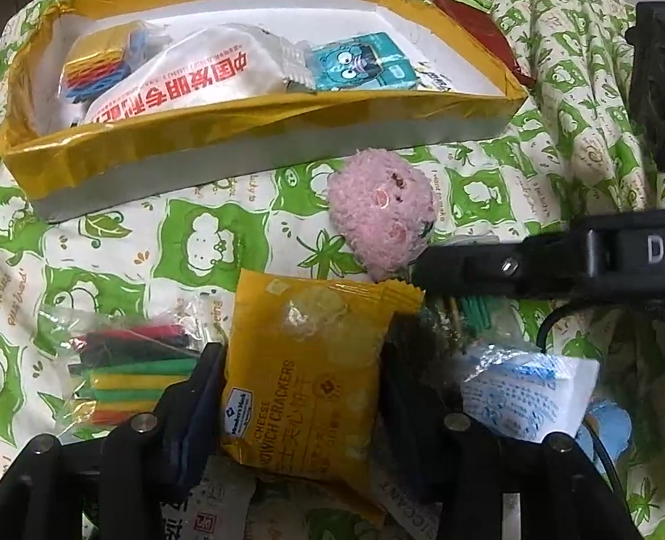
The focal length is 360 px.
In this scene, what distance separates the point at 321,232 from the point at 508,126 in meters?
0.20

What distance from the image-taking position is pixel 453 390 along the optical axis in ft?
0.38

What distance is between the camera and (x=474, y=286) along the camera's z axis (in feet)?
0.40

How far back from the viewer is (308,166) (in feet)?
0.55

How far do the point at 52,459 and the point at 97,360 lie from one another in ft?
0.15

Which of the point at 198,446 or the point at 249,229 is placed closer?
the point at 198,446

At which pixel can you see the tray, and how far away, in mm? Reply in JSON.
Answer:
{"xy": [243, 136], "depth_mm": 131}

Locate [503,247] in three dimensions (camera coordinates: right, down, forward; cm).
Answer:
(5.8, -0.7, 11.3)

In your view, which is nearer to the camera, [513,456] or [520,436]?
[513,456]

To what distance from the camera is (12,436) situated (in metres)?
0.07

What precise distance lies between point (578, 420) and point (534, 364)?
0.03 meters

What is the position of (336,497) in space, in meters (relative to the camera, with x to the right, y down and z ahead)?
(0.003, 0.073, 0.100)

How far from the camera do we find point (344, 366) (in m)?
0.10

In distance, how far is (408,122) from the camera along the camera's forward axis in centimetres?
17.1

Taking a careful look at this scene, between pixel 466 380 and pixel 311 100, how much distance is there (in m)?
0.12

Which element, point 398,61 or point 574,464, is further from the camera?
point 398,61

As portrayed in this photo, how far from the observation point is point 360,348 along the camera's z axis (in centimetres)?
10.4

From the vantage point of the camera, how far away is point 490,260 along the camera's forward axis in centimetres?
11.5

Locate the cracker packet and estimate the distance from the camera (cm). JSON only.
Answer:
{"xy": [305, 367], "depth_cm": 10.0}
